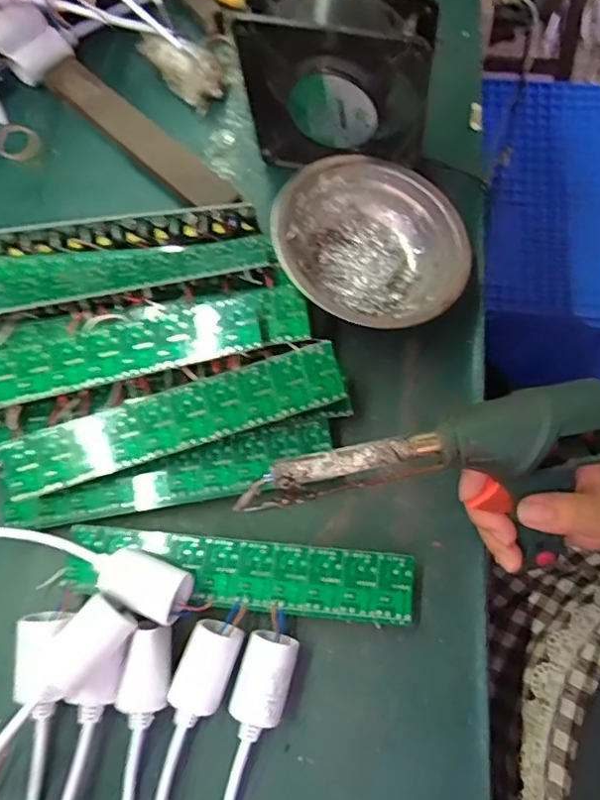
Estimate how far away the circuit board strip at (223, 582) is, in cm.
33.1
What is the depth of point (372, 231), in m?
0.348
